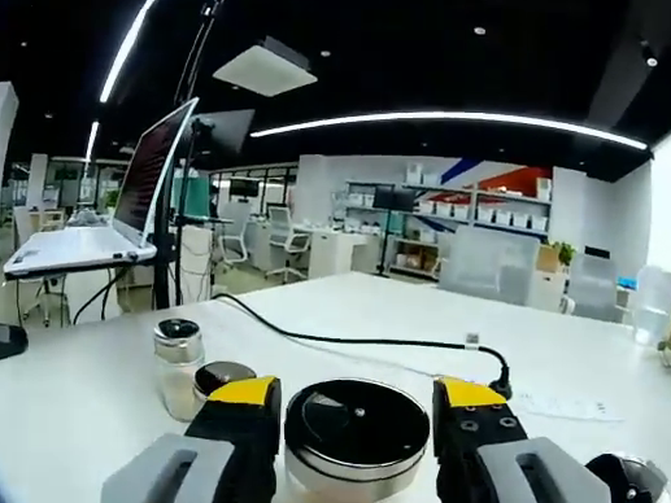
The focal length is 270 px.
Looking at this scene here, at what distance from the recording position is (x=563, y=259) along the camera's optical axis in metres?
1.999

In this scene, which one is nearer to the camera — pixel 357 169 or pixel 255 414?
pixel 255 414

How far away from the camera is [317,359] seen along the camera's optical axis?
352 millimetres

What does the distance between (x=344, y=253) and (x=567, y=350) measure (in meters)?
3.045

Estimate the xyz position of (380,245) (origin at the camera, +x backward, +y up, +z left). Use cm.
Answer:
(-435.4, 9.5, -73.0)

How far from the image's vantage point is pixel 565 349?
0.376 meters

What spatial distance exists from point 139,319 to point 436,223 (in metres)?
5.027

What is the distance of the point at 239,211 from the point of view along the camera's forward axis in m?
2.614

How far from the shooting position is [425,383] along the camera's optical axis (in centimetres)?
30.6

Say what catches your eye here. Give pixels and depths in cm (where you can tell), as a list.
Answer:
- black cable [361,340]
- seasoning bottle [352,466]: 7.0 cm
- white tabletop [64,402]
- open laptop [142,193]: 37.5 cm

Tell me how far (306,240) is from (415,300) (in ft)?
9.829

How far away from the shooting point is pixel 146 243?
34.7 centimetres

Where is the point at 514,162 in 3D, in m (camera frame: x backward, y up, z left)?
(-4.140, 1.715, -3.338)

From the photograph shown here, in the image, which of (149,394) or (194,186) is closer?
(149,394)

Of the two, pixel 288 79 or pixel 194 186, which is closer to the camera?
pixel 194 186

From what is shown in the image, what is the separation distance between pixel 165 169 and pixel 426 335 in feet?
1.709

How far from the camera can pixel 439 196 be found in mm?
4838

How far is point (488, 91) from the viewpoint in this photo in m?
2.576
